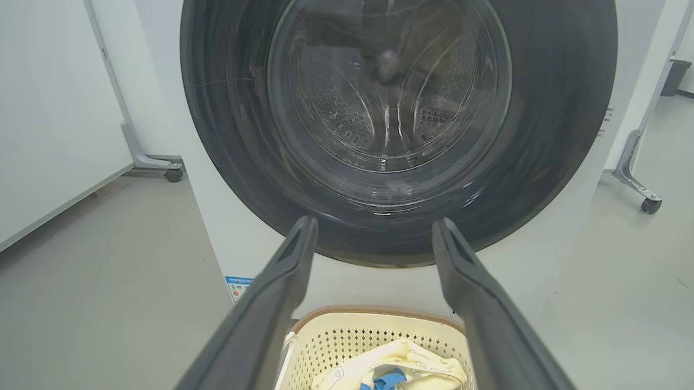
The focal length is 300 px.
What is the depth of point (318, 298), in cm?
54.2
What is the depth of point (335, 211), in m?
0.427
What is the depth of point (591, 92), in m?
0.300
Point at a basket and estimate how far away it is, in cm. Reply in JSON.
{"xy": [325, 348], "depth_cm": 48.6}
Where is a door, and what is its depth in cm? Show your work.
Location: (227, 121)
Opposite edges: (192, 118), (601, 118)
Size in pixels = 601 - 192 = 409 px
Real size ≈ 46.0 cm
Distance from the camera = focal length × real size / size in pixels = 300 × 46.0 / 409 = 33.7 cm
